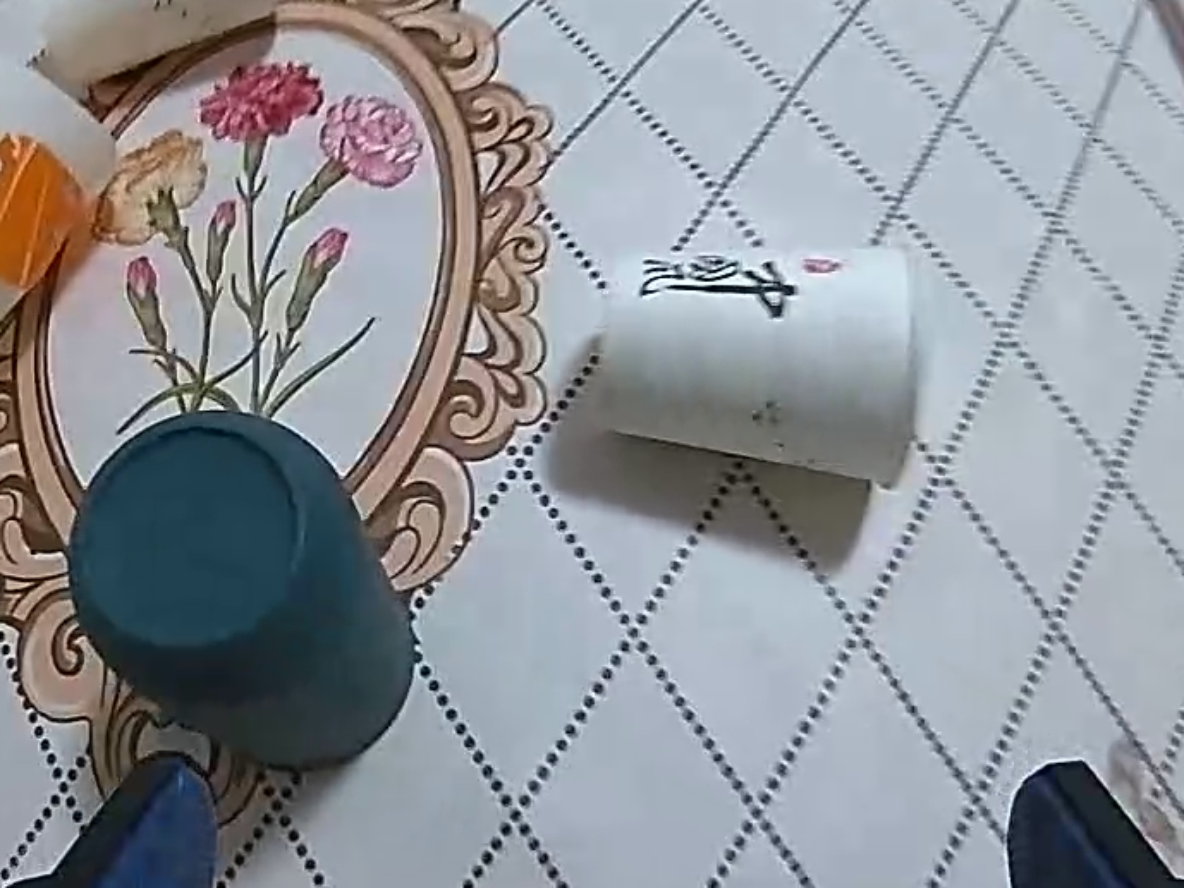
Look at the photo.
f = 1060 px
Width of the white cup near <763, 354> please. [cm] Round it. 6cm
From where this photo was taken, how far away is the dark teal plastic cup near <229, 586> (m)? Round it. 0.20m
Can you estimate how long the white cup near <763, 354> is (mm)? 86mm
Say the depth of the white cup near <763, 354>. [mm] 283mm
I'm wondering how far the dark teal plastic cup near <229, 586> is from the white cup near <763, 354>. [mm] 154mm
